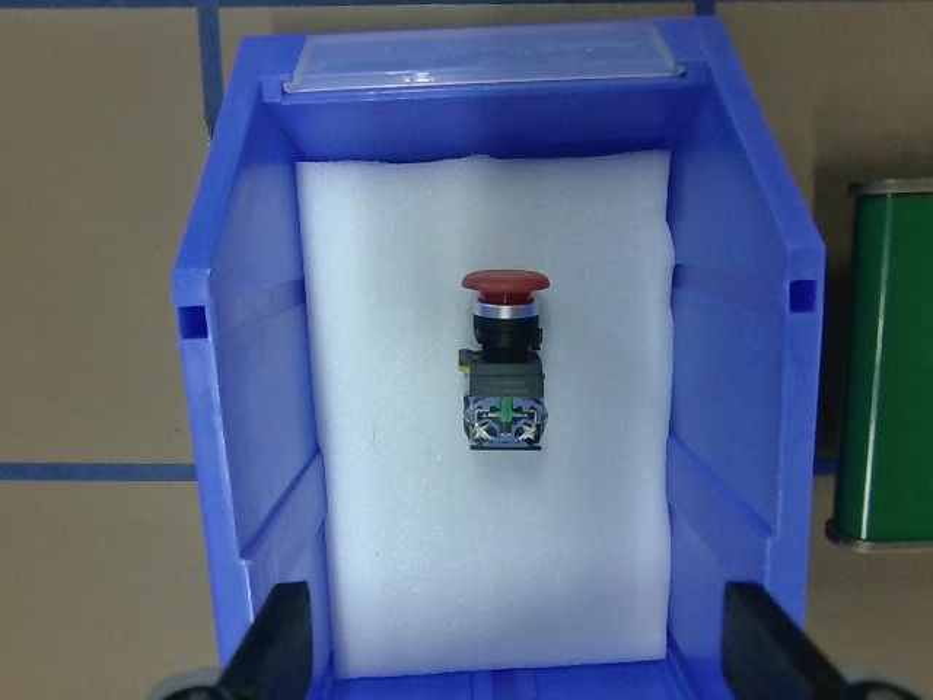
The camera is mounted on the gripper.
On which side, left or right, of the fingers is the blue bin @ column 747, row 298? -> Right for the blue bin @ column 747, row 298.
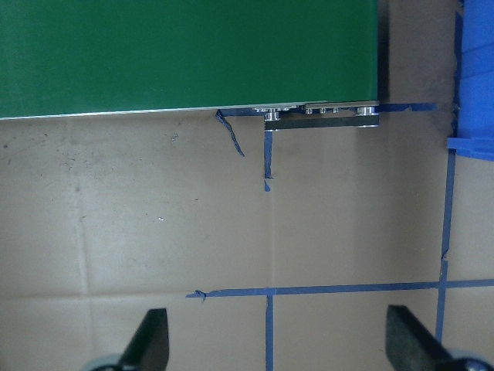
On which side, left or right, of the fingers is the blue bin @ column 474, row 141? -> Right for the blue bin @ column 474, row 141.
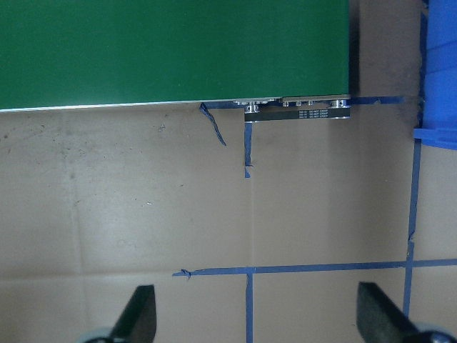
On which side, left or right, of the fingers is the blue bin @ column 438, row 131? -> Right for the blue bin @ column 438, row 131.
